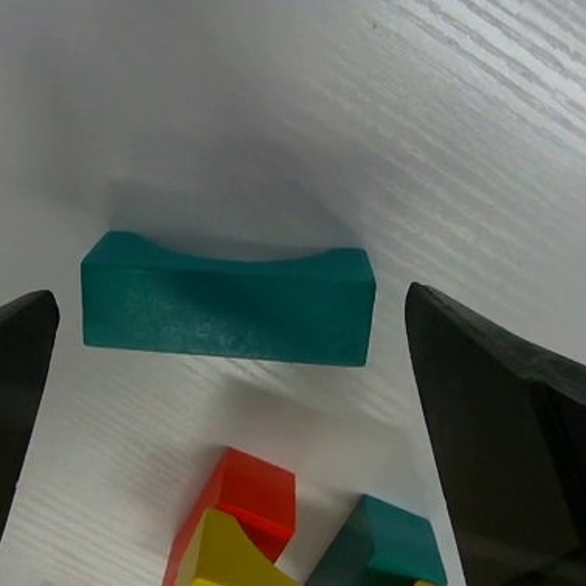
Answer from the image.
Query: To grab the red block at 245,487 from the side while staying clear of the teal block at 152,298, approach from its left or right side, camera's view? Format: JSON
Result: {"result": "right"}
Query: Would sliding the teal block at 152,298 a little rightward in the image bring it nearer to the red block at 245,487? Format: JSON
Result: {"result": "yes"}
